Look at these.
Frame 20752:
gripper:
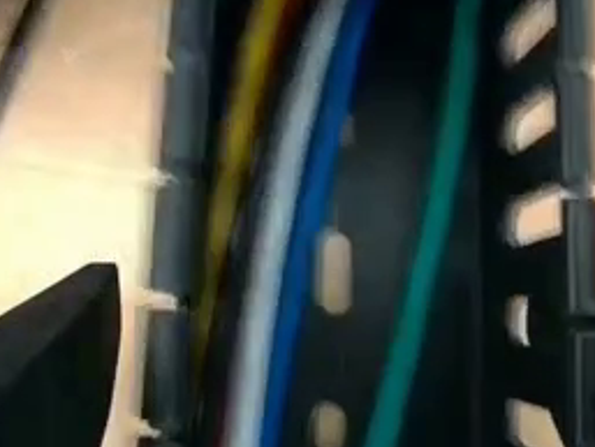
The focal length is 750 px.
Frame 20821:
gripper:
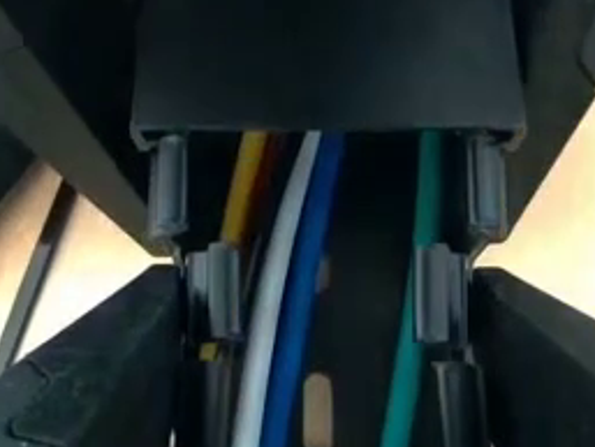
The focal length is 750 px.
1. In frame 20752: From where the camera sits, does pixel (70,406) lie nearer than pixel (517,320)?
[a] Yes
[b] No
a
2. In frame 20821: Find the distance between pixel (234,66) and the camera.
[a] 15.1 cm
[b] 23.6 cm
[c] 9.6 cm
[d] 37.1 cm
c
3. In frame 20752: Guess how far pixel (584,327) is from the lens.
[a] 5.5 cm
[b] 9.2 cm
b
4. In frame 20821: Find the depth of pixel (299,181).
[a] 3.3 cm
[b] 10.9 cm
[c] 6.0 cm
b
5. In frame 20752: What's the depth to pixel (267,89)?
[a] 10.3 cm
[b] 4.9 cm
a
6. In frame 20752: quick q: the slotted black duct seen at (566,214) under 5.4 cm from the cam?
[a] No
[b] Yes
a
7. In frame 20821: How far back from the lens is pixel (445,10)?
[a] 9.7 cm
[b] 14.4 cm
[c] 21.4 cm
a
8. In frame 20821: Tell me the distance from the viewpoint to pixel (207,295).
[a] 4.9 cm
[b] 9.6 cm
b
